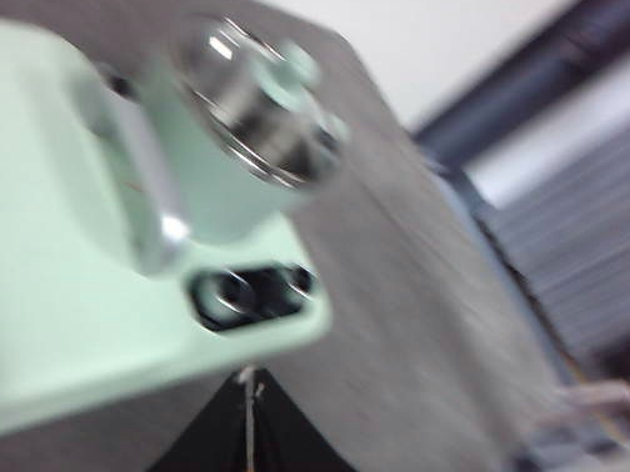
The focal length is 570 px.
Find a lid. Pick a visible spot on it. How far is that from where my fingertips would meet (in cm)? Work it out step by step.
Where the fingertips would meet: at (254, 389), depth ≈ 12.3 cm
Lid: at (246, 86), depth ≈ 41.1 cm
Ahead = object depth - fingertip depth = 41.1 - 12.3 = 28.8 cm
Right of the fingertips ≈ -0.3 cm
Down from the fingertips ≈ -15.0 cm
Distance = sqrt(ahead^2 + right^2 + down^2) = sqrt(28.8^2 + (-0.3)^2 + (-15.0)^2) = 32.5 cm
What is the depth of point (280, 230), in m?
0.506
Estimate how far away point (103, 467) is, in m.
0.349
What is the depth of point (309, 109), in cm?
46.2
